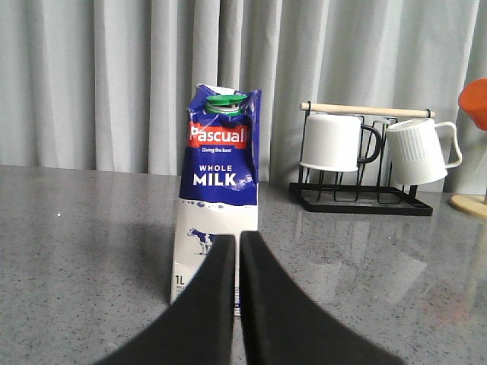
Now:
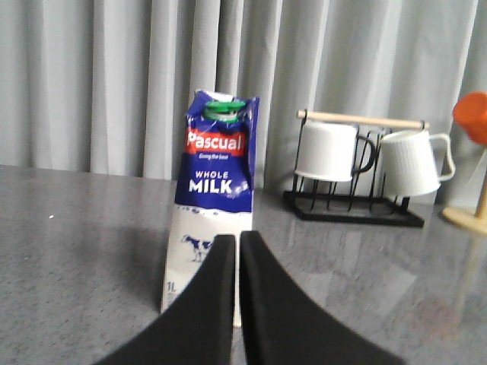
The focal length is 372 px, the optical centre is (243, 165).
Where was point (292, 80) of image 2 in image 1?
[295, 71]
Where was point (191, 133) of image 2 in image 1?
[193, 127]
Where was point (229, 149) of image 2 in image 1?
[232, 142]
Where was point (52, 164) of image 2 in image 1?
[58, 163]
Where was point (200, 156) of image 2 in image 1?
[203, 150]
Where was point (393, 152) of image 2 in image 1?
[399, 141]
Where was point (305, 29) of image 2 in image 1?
[306, 19]
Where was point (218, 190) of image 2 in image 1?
[223, 183]
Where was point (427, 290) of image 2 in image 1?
[437, 277]
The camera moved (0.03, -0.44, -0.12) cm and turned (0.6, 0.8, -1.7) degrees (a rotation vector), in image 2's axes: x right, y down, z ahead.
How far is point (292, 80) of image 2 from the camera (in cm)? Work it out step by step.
Same point in image 1: (295, 71)
Lens distortion: small
Corrected for the turn = (295, 71) rotated by (-0.6, -0.8, 1.7) degrees = (292, 77)
Shift in y = 77 - 80 = -3 px, too small to triangulate
Depth: about 73.0 cm
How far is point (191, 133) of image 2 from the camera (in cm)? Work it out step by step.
Same point in image 1: (193, 127)
Lens distortion: small
Corrected for the turn = (193, 127) rotated by (-0.6, -0.8, 1.7) degrees = (189, 129)
Shift in y = 129 - 133 = -4 px, too small to triangulate
Depth: about 30.0 cm
